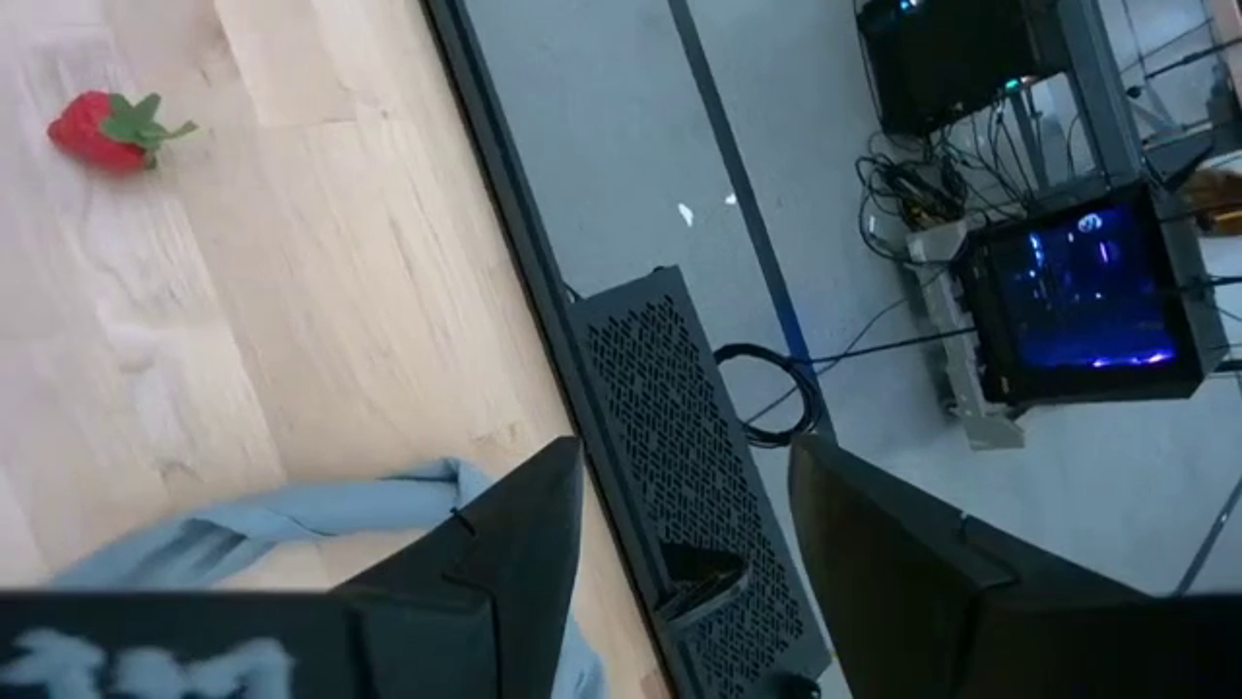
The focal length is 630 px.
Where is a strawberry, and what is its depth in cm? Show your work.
Position in the image: (105, 129)
Edges: (118, 173), (123, 96)
Span in pixels = sqrt((123 - 118)^2 + (173 - 96)^2) = 77 px
Physical span ≈ 3.5 cm
Depth = focal length * physical span / span in pixels = 630 * 3.5 / 77 = 28.6 cm
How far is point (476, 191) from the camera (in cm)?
39.1
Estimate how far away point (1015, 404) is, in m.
2.003
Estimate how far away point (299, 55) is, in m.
0.346
